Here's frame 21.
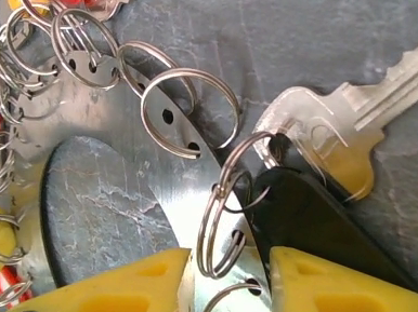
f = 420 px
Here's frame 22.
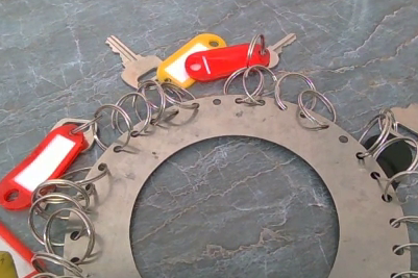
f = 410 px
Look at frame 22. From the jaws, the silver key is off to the left as seen in the photo.
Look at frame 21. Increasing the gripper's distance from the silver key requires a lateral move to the left.
